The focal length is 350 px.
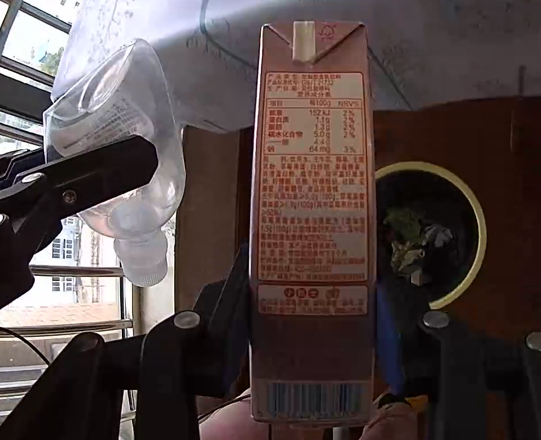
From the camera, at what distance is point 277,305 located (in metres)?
0.100

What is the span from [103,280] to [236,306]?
27.82 inches

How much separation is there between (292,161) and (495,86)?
161mm

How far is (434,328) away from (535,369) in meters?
0.027

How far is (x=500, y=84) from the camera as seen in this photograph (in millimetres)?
169

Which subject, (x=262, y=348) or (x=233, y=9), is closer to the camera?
(x=262, y=348)

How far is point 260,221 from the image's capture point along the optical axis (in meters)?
0.104

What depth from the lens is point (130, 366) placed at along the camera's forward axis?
0.074 m

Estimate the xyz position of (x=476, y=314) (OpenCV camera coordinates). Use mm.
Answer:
(408, 211, 610)

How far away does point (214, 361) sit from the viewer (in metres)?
0.074

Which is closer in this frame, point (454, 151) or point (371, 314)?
point (371, 314)

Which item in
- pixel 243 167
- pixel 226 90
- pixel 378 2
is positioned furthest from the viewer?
pixel 243 167

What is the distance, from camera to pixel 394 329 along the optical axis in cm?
7.7

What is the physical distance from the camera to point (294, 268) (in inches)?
3.97

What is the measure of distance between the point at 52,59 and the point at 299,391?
0.699m

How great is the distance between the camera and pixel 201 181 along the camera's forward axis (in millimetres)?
759

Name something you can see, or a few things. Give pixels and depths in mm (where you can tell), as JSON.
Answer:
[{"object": "bin", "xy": [470, 199]}, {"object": "carton", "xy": [311, 211], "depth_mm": 102}]

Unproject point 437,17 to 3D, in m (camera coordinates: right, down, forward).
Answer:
(0.073, -0.088, 0.123)
